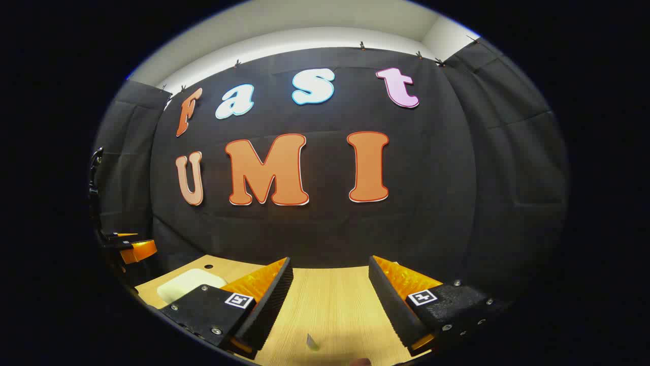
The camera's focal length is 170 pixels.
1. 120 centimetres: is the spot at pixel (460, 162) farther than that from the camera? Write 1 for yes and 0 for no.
0
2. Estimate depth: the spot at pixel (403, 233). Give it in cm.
66.8 centimetres
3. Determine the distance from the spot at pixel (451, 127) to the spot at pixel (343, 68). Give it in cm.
58.7 centimetres
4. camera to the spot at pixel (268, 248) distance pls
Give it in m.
0.692 metres
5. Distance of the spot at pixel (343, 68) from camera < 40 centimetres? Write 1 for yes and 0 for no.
0
